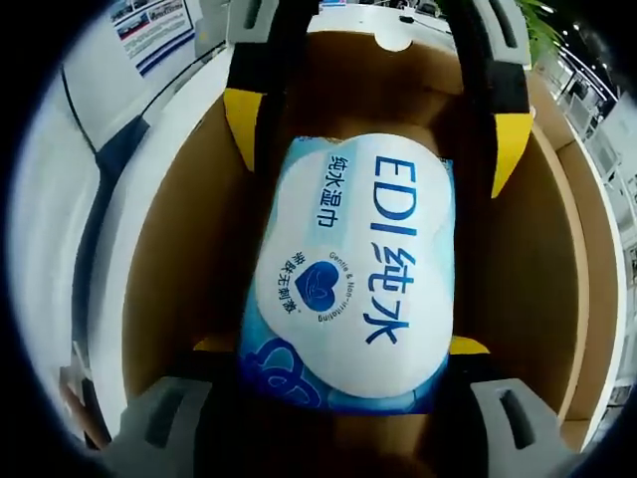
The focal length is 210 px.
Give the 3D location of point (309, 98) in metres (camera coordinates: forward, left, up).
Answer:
(0.158, 0.022, 0.132)

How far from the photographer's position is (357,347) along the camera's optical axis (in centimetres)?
6.1

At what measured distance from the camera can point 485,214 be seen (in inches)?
4.10

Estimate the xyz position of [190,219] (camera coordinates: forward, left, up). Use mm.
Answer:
(68, 56, 9)

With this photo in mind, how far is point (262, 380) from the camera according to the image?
62 millimetres

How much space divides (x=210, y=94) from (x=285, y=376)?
1.179 feet

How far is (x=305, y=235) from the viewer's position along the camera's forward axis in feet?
0.243

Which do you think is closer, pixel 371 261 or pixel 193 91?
pixel 371 261

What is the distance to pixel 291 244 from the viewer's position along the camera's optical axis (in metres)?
0.073

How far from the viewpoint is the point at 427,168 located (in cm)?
8.4

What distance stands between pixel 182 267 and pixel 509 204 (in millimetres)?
156

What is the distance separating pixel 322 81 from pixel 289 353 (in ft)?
0.625

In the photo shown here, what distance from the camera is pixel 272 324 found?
6.5 cm

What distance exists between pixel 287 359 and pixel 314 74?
0.194m

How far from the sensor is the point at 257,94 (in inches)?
2.59

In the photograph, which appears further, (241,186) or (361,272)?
(241,186)

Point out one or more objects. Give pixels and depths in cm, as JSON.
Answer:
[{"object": "pack", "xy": [350, 269], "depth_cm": 6.9}]
